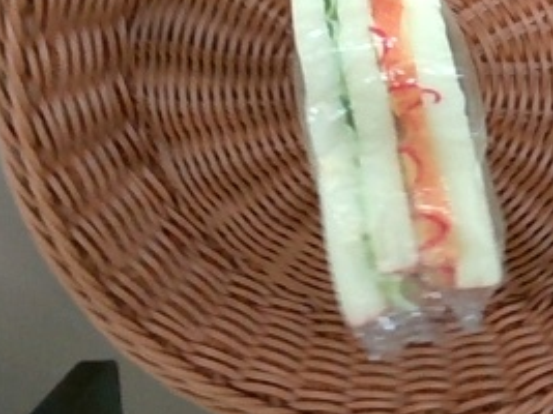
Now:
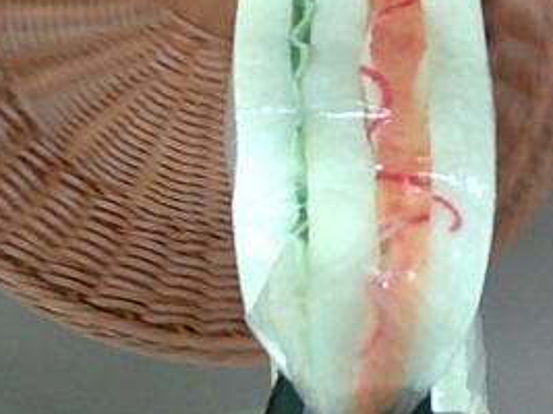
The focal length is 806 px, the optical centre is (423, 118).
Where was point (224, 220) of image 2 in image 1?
hidden
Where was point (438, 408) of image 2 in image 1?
moved
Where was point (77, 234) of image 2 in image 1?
[218, 312]
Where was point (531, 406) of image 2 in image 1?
out of view
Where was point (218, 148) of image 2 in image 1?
hidden
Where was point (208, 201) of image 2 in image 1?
hidden
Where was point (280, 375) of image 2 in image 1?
on the gripper
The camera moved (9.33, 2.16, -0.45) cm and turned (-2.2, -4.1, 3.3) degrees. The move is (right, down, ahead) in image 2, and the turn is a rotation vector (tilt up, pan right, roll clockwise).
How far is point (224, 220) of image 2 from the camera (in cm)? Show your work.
Same point in image 1: hidden, so can't triangulate
Estimated depth ≈ 36.5 cm
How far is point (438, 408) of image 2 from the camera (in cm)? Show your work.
Same point in image 1: it moved, so can't triangulate
Estimated depth ≈ 12.9 cm
